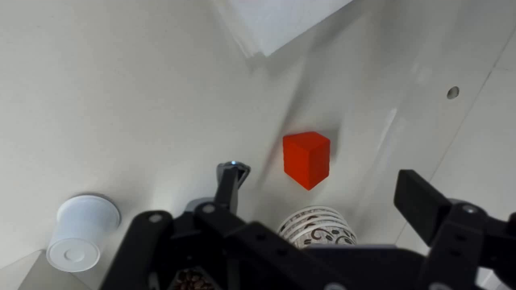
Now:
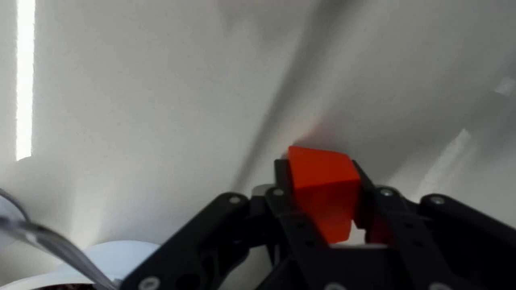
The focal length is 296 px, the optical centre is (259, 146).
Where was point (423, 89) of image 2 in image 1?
[356, 91]
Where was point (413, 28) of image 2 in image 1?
[346, 61]
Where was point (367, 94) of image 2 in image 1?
[328, 98]
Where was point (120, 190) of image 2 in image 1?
[185, 181]
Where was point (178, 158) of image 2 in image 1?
[223, 153]
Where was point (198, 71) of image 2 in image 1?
[234, 98]
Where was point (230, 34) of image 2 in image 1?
[252, 76]
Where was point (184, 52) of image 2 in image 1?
[226, 89]
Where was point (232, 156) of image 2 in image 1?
[256, 147]
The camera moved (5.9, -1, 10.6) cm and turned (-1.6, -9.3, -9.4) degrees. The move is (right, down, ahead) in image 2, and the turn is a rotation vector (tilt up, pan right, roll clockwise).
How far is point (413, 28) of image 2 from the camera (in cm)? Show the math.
Same point in image 1: (346, 61)
Lens distortion: small
With the camera's turn undone = (346, 61) rotated by (1.6, 9.3, 9.4) degrees = (417, 67)
Disparity in y = 67 - 28 = 39 px
Pixels from centre = 67 - 146 = -79 px
Depth = (focal length * move down - pixels from centre * move ahead) / disparity = (296 * (-1) - (-79) * 10.6) / 39 = (-296 - (-837.4)) / 39 = 541.4 / 39 = 13.9 cm
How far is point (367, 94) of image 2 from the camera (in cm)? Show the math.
Same point in image 1: (328, 98)
Lens distortion: small
With the camera's turn undone = (328, 98) rotated by (1.6, 9.3, 9.4) degrees = (390, 103)
Disparity in x = 390 - 367 = 23 px
Pixels from centre = 390 - 259 = 131 px
Depth = (focal length * move right - pixels from centre * move ahead) / disparity = (296 * 5.9 - 131 * 10.6) / 23 = (1746.4 - 1388.6) / 23 = 357.8 / 23 = 15.6 cm
